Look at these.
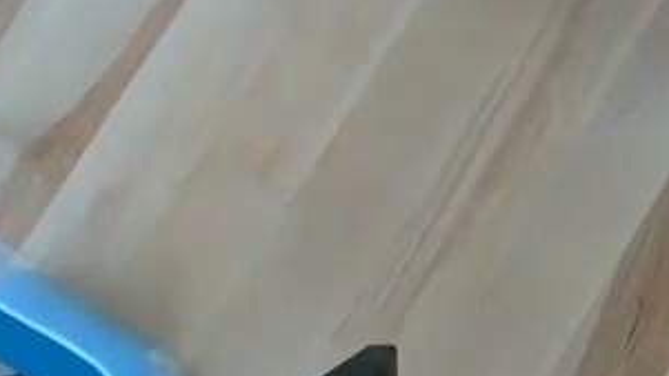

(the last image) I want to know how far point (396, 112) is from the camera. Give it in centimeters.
about 32.3cm
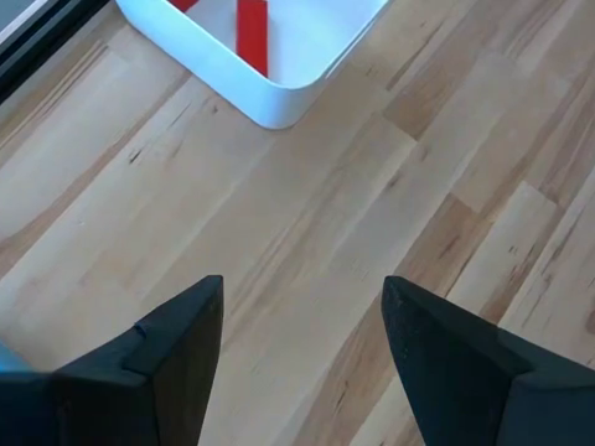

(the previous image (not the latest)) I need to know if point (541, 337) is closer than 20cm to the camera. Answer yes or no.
no
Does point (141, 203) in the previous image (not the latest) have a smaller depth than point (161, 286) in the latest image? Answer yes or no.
no
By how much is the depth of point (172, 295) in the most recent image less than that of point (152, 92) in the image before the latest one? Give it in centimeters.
5.7cm
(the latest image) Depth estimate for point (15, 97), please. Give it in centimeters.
about 29.6cm
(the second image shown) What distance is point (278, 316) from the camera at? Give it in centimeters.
about 29.3cm
